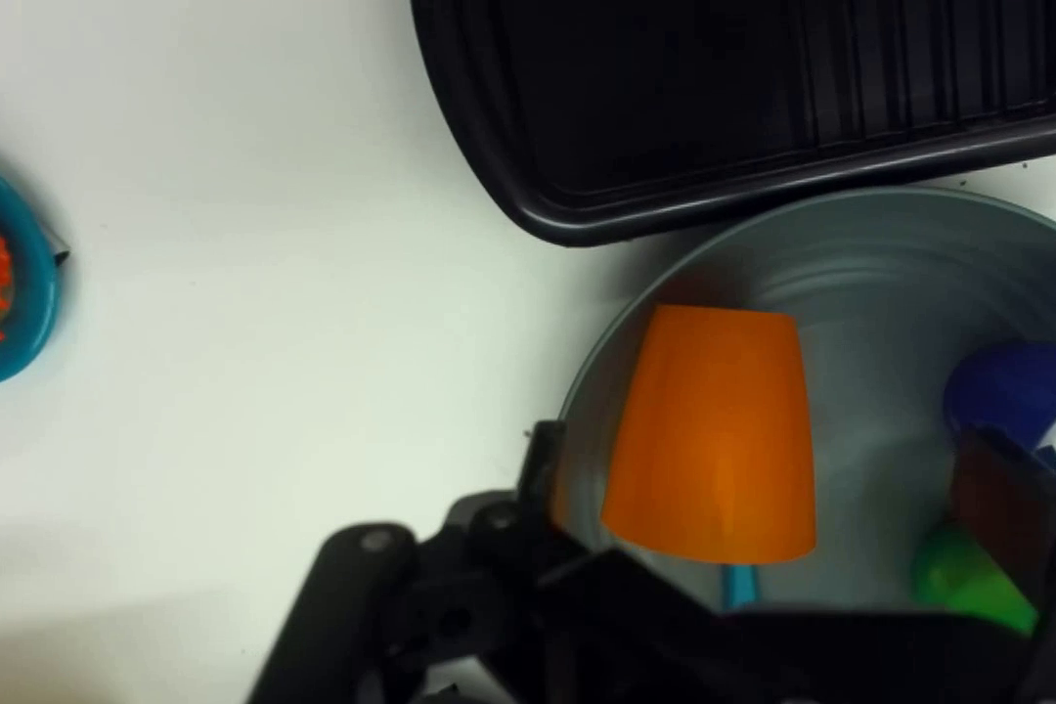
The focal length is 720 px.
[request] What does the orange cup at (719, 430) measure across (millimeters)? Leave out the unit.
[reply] 66
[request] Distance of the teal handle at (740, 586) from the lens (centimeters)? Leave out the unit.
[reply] 31.7
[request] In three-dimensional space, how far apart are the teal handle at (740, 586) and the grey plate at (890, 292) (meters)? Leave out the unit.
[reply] 0.142
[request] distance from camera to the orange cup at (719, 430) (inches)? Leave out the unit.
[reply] 9.1
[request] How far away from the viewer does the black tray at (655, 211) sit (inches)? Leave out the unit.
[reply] 9.8
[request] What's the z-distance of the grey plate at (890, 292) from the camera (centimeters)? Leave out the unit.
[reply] 27.9
